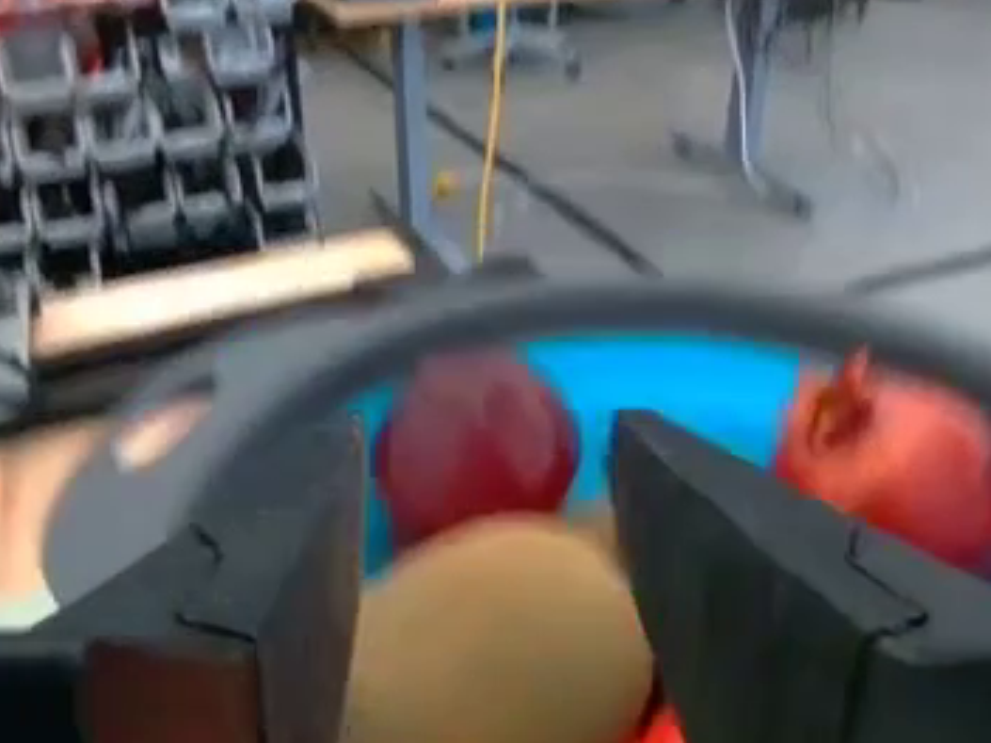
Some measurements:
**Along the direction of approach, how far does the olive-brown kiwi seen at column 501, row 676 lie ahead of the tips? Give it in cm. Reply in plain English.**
To be level with the olive-brown kiwi seen at column 501, row 676, the gripper must still advance 1.9 cm.

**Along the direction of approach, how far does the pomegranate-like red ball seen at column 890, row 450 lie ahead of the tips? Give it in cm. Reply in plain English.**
To be level with the pomegranate-like red ball seen at column 890, row 450, the gripper must still advance 5.7 cm.

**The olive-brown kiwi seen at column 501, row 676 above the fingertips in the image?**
No.

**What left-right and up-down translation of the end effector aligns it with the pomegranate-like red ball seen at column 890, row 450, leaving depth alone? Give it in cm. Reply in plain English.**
In the plane perpendicular to the gripper's axis, the tool must move to align with the pomegranate-like red ball seen at column 890, row 450 by 8.6 cm to the right and 3.6 cm down.

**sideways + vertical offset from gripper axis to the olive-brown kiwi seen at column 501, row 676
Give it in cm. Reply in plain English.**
The end effector points straight at the olive-brown kiwi seen at column 501, row 676 after shifting 0.7 cm to the right and 5.6 cm down.

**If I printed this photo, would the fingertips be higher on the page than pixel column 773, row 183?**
No.

